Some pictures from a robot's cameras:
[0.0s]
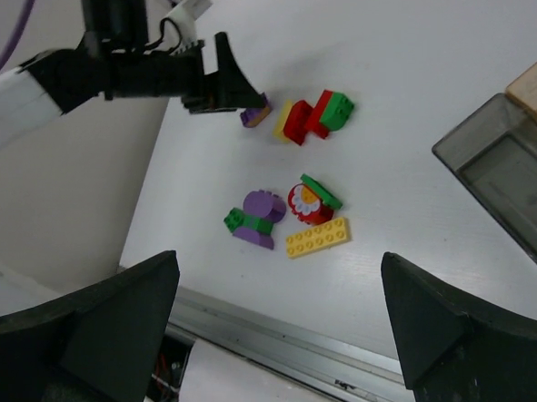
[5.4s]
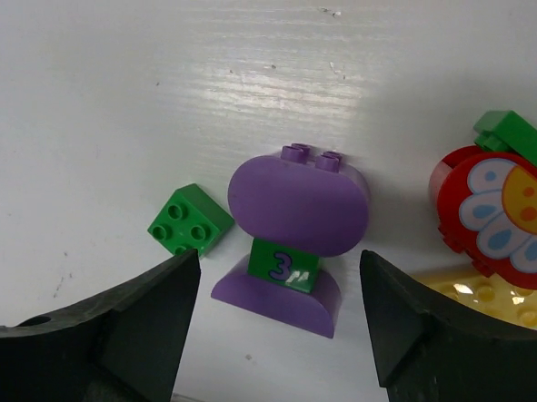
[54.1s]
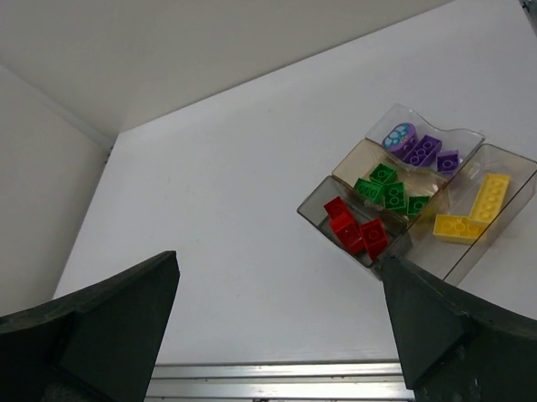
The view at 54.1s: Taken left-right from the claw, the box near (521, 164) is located 301 mm right.
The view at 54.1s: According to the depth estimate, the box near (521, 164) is 458 mm from the camera.
